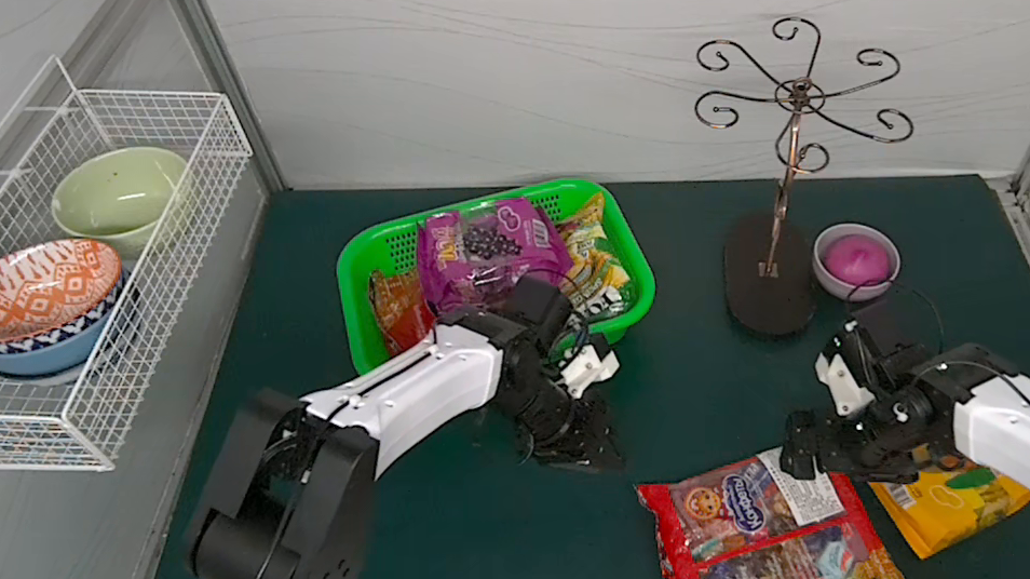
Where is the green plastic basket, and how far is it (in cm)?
(400, 250), 107.9 cm
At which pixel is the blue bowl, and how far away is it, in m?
(68, 350), 0.579 m
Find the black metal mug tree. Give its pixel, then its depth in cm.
(772, 270), 110.9 cm
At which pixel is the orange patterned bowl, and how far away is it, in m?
(37, 286), 0.651 m
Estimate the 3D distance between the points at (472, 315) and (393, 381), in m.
0.141
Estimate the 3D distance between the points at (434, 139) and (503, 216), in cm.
21.7
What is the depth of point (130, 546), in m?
0.924
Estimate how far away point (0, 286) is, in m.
0.632
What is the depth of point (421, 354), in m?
0.604
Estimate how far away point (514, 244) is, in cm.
103.1
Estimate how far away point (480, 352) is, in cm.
64.1
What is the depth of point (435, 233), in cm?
104.1
